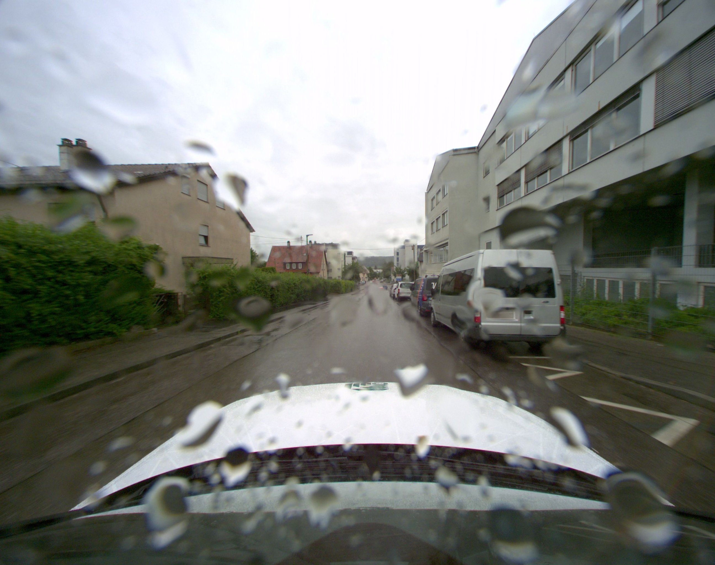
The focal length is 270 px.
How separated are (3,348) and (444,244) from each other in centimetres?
3151

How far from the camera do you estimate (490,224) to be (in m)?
23.8

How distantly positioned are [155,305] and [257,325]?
3.32m

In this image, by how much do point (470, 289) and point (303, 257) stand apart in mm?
47488

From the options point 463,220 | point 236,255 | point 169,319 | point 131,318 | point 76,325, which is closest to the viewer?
point 76,325

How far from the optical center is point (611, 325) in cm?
753

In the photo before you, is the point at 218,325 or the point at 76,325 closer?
the point at 76,325

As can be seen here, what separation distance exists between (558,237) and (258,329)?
72.0 feet

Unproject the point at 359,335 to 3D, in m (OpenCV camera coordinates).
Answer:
(-0.10, 1.62, 8.08)

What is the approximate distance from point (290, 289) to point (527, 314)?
1612 centimetres

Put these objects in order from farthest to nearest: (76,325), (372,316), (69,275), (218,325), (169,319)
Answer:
1. (372,316)
2. (218,325)
3. (169,319)
4. (76,325)
5. (69,275)

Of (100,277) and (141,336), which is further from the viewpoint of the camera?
(141,336)

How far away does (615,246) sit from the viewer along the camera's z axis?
54.9 feet

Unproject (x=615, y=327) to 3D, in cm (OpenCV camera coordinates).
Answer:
(706, 128, 747)

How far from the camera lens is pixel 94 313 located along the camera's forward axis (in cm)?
607

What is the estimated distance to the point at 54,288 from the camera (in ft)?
16.8

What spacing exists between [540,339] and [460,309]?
169 cm

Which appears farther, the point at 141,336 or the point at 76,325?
the point at 141,336

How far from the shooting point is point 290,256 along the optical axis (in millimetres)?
51316

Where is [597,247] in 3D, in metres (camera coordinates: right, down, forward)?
(14.93, -2.10, 16.99)

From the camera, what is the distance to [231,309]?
11.4 metres

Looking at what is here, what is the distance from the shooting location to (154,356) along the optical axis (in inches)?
217

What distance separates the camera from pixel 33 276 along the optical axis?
4794mm
